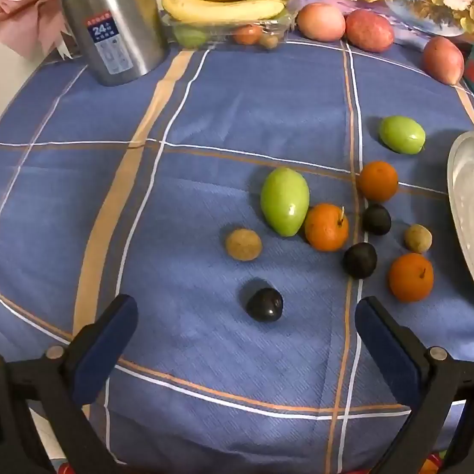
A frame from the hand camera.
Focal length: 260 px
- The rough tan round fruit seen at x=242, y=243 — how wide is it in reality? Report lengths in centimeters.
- 2.7cm
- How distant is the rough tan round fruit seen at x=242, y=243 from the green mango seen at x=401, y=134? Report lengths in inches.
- 7.3in
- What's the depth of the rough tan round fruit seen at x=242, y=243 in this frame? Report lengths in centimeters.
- 18.7cm
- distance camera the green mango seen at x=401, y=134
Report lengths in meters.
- 0.212m
